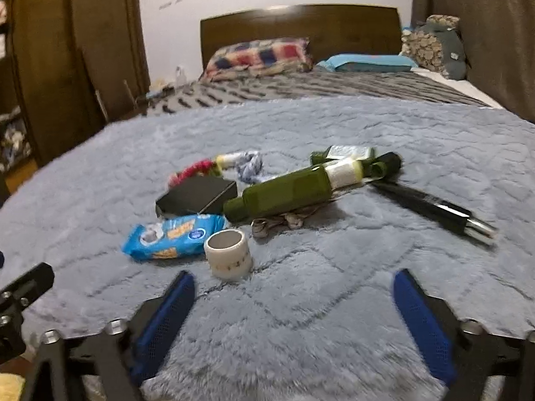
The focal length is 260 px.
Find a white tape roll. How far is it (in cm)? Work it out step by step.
Location: (228, 256)
Opposite edges: (222, 230), (235, 281)
Size in the image = sqrt((235 - 222)^2 + (281 - 230)^2) = 53 px
Actual size: about 4.1 cm
Depth = focal length * actual size / size in the image = 260 * 4.1 / 53 = 20.1 cm
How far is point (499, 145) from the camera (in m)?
0.39
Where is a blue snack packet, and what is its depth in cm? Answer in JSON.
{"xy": [175, 236], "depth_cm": 22.3}
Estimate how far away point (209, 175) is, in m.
0.34
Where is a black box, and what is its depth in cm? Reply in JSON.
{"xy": [196, 197], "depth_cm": 27.5}
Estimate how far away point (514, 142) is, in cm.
40.8
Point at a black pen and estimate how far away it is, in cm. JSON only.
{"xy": [434, 209], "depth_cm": 21.7}
